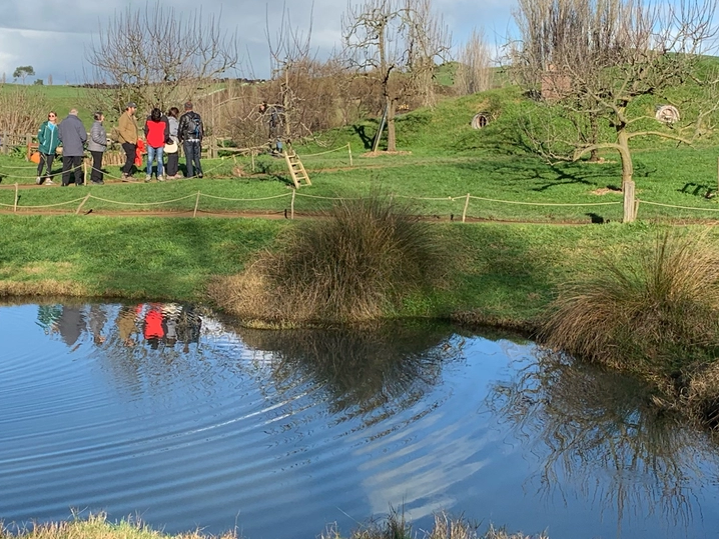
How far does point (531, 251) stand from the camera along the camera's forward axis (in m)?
18.1

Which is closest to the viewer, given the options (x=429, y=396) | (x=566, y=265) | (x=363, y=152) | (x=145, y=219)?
(x=429, y=396)

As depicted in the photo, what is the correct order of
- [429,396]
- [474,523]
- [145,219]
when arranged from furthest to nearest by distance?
[145,219], [429,396], [474,523]

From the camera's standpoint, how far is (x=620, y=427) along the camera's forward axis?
10.8 metres

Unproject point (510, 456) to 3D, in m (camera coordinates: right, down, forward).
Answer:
(1.37, 1.70, 9.90)

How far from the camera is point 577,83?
23.7 m

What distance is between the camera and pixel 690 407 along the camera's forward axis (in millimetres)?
11030

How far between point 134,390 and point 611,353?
5.61m

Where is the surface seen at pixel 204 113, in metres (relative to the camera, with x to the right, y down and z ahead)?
(-6.39, -6.45, 43.32)

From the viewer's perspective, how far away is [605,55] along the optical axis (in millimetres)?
29946

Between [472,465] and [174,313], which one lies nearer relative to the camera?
[472,465]

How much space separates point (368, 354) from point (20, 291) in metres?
7.07

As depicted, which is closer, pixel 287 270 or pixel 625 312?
pixel 625 312

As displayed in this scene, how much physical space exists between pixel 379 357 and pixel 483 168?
61.7 ft

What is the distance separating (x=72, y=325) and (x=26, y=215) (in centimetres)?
643

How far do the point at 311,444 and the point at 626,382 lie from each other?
410 centimetres

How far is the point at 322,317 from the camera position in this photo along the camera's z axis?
50.3 feet

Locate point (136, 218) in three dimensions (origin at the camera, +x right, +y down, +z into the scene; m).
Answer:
(-4.50, -1.03, 21.15)

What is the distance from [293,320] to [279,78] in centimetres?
2518

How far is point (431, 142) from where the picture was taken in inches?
1626

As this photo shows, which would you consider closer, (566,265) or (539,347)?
(539,347)

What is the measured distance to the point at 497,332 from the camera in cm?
1529

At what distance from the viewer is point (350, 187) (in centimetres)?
2517
